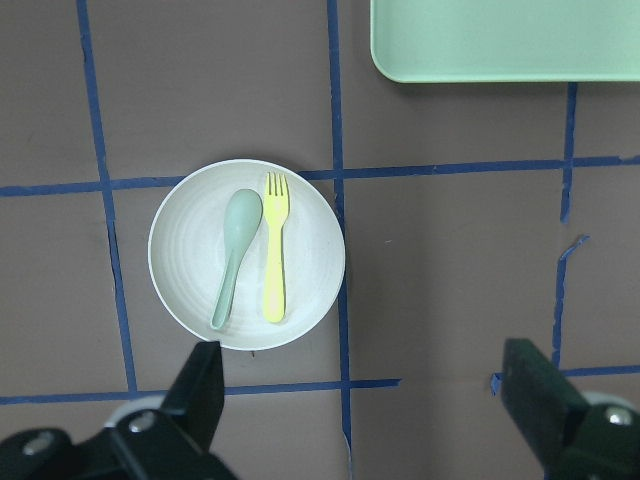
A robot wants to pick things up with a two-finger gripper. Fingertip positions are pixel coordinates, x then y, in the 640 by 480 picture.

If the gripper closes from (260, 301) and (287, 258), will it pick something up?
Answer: No

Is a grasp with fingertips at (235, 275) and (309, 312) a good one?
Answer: No

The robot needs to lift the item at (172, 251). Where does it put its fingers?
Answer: [[258, 254], [293, 250]]

